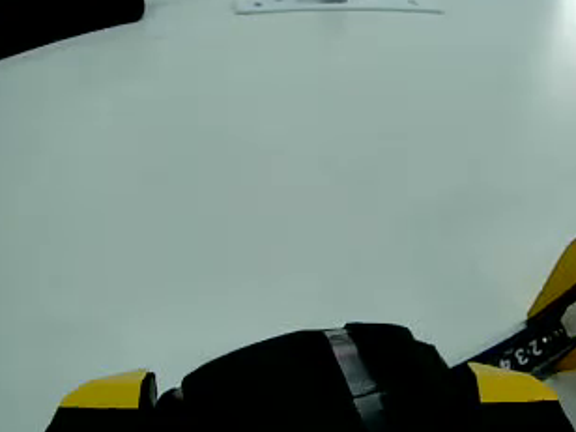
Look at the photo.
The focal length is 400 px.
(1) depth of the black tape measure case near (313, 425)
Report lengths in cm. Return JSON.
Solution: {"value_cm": 7.2}
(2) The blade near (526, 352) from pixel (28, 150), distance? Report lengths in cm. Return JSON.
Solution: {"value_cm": 33.8}
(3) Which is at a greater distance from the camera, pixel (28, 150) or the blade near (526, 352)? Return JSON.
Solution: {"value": "pixel (28, 150)"}
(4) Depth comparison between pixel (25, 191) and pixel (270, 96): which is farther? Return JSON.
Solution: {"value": "pixel (270, 96)"}
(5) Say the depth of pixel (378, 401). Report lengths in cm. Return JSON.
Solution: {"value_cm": 7.7}
